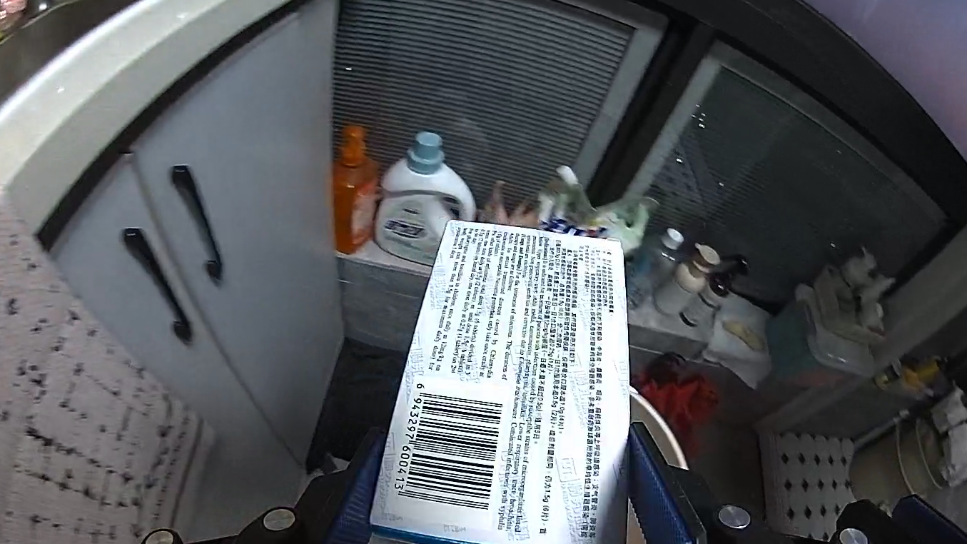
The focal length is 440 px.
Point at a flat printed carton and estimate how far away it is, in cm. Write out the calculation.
Pixel: (525, 379)
Endpoints: (402, 376), (630, 409)
Span in pixels = √((630 - 402)² + (409 - 376)²) = 230 px
Real span ≈ 6.3 cm
Distance = focal length × real span / span in pixels = 440 × 6.3 / 230 = 12.1 cm
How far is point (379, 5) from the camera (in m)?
0.510
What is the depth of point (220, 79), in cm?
24.1
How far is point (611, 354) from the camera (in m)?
0.126
